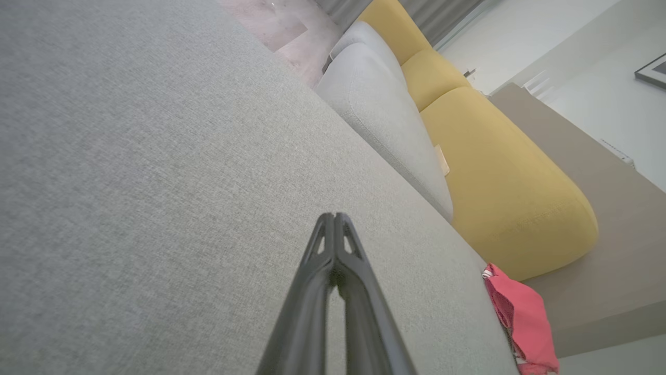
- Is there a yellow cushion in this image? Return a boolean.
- True
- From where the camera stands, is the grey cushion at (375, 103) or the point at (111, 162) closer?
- The point at (111, 162)
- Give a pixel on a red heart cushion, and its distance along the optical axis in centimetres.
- Not visible
